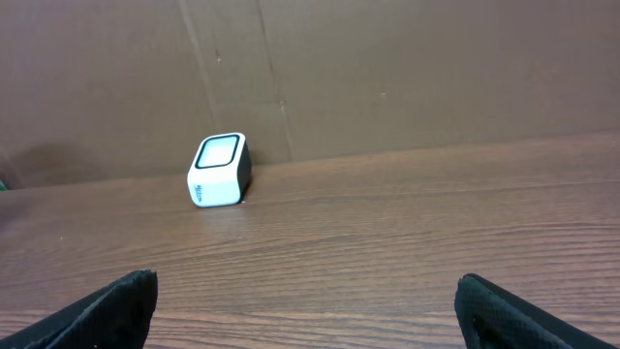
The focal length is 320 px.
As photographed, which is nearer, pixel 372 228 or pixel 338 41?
pixel 372 228

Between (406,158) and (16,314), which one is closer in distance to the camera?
(16,314)

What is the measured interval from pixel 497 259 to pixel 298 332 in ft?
0.708

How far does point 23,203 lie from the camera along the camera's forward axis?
0.719 metres

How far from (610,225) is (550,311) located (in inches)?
6.15

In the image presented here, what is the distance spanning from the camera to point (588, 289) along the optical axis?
0.275 meters

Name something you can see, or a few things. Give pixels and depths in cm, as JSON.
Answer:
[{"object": "scanner", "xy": [219, 170], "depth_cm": 51.7}, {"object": "brown cardboard backdrop", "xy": [387, 67], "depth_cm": 54.6}]

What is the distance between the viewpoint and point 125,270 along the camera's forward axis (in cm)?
42.0

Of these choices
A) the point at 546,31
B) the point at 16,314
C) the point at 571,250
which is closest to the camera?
the point at 571,250

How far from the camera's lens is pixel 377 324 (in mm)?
284

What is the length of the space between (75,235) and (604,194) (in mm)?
786

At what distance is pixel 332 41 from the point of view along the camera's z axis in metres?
0.541

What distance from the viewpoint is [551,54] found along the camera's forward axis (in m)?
0.496

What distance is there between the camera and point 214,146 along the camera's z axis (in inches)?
22.21

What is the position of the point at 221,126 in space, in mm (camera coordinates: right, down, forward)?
(-178, -97, 652)

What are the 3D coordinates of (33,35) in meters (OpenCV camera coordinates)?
(-0.554, -0.279, 0.630)

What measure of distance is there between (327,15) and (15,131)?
79.1 cm

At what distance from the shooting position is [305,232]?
426mm
